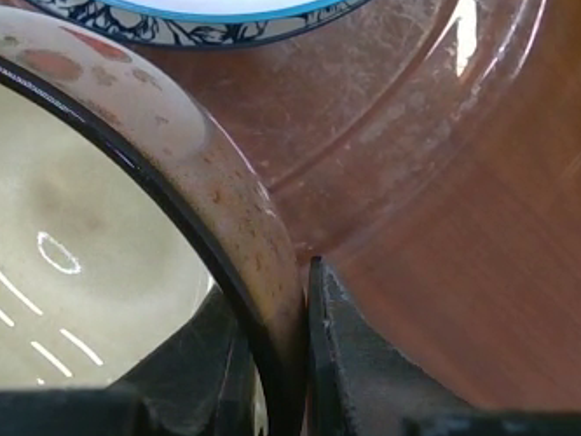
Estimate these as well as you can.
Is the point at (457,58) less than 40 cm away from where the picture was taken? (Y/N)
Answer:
Y.
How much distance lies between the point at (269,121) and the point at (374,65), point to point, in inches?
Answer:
~2.0 in.
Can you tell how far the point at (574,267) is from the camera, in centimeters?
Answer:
~33.2 cm.
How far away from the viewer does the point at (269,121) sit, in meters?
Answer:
~0.301 m.
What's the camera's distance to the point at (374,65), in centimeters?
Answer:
~29.3 cm.
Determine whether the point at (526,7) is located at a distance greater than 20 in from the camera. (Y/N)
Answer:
N.
